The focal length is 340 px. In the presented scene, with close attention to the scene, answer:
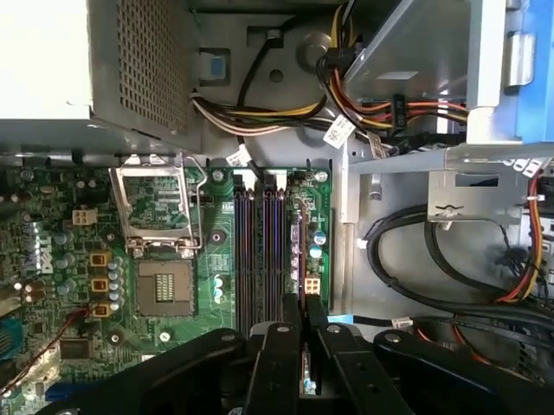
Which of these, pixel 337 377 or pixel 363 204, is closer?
pixel 337 377

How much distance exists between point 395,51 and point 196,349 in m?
0.139

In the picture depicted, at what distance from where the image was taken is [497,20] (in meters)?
0.088

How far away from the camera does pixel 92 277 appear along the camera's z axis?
24.0 cm

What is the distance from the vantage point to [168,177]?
0.773 ft

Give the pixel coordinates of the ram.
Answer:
(305,367)

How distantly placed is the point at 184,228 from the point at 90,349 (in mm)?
116

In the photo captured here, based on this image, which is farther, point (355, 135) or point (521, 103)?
point (355, 135)

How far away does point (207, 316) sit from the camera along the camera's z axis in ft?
0.809

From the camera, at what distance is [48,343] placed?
0.245m

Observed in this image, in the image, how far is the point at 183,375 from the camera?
0.299 ft

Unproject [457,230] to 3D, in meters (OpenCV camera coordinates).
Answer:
(0.137, 0.014, 0.259)

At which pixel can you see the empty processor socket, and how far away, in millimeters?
(164,290), 243 millimeters

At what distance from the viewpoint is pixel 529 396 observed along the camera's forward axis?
7.7 centimetres

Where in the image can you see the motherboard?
(53, 225)

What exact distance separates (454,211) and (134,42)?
18.4 centimetres

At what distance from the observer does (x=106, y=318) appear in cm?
24.5

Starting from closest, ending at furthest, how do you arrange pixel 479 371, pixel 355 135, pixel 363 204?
pixel 479 371 < pixel 355 135 < pixel 363 204

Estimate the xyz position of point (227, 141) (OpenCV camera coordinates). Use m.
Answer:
(-0.036, -0.050, 0.243)

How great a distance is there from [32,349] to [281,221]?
0.204m
